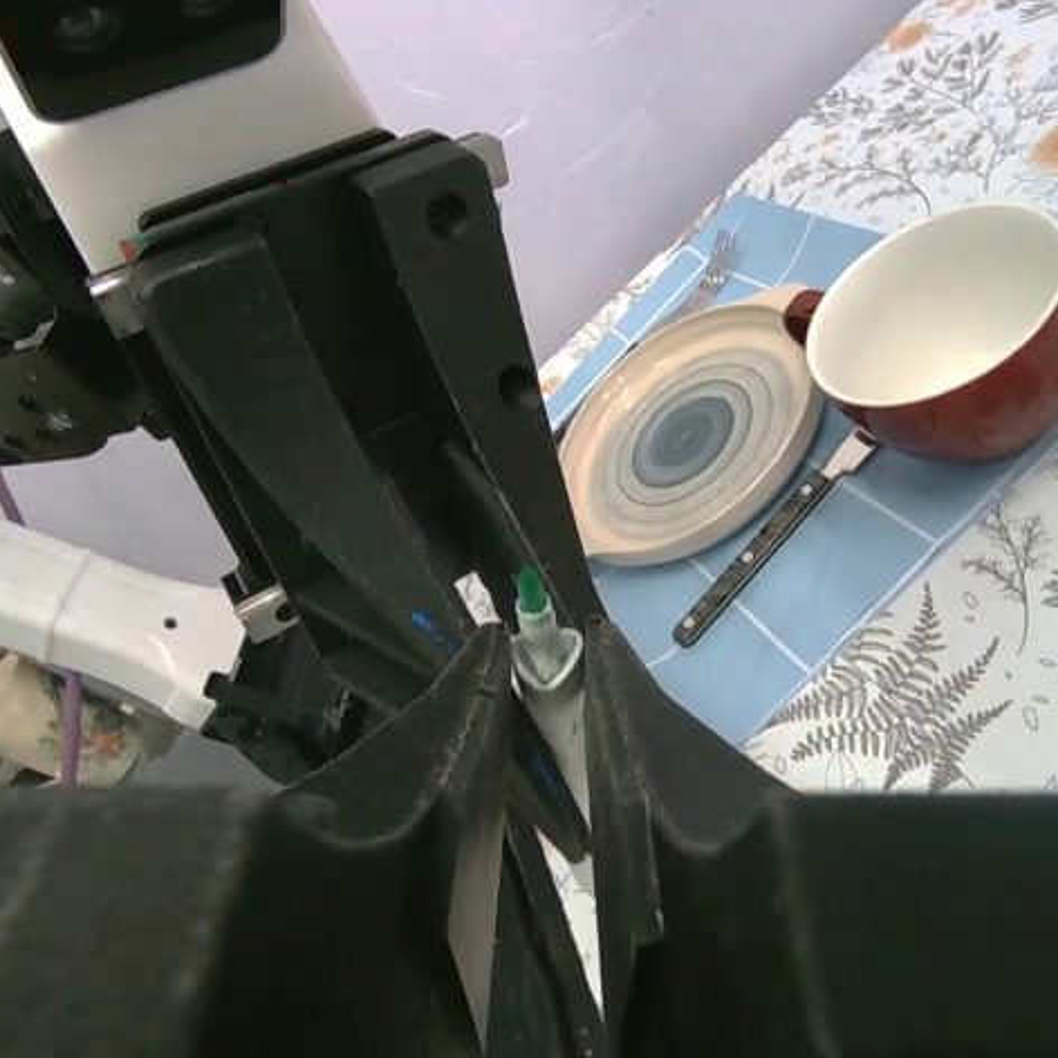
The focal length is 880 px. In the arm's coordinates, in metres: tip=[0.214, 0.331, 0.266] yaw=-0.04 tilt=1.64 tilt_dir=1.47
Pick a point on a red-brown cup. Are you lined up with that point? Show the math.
Red-brown cup: pixel (947, 341)
Spot straight below the gripper: (1024, 1007)
Error right in the picture ≈ 0.075 m (as if seen from straight overhead; perspective puts the point's pixel left of the landing spot)
Error up in the picture ≈ 0.268 m
Picture right, in the arm's axes = (cos(yaw), sin(yaw)) = (cos(-0.04), sin(-0.04)) = (0.999, -0.040)
Picture up, in the arm's axes = (-sin(yaw), cos(yaw)) = (0.040, 0.999)
Move = error right × picture right + error up × picture up = 0.075 × (0.999, -0.040) + 0.268 × (0.040, 0.999) = (0.086, 0.265) m
New position = tip + move = (0.214, 0.331) + (0.086, 0.265) = (0.300, 0.596) m
Length of the move = √(0.086² + 0.265²) = 0.279 m
Lined up (within 0.02 m)? 0.279 ≥ 0.02, so no
